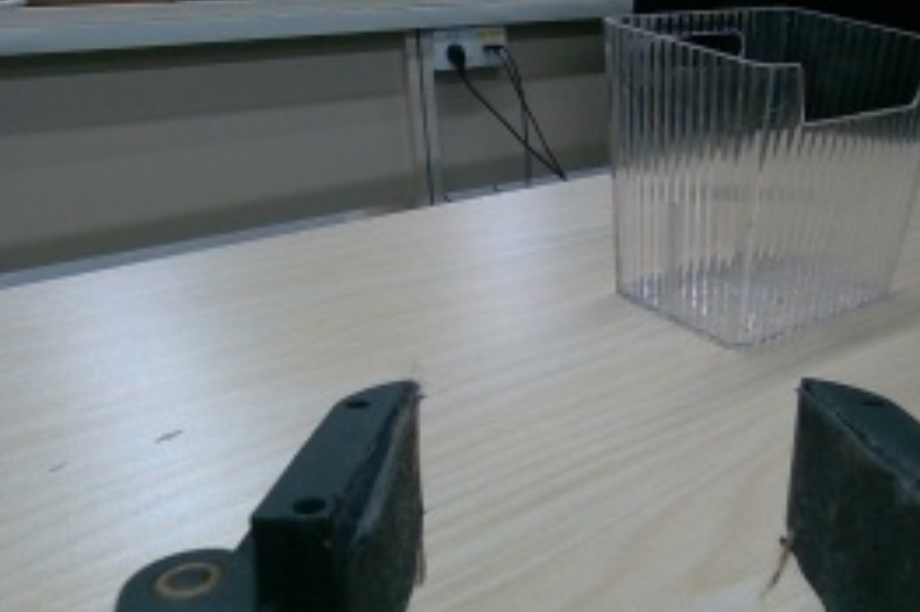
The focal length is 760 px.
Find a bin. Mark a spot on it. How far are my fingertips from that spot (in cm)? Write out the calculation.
Where the fingertips would meet: at (614, 432), depth ≈ 11.4 cm
Bin: at (767, 173), depth ≈ 26.0 cm
Ahead = object depth − fingertip depth = 26.0 − 11.4 = 14.6 cm
Right of the fingertips ≈ 6.5 cm
Down from the fingertips ≈ -7.9 cm
Distance = √(ahead² + right² + down²) = √(14.6² + 6.5² + (-7.9)²) = 17.8 cm
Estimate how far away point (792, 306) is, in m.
0.30
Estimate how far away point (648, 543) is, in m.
0.20
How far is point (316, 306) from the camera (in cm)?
34.6
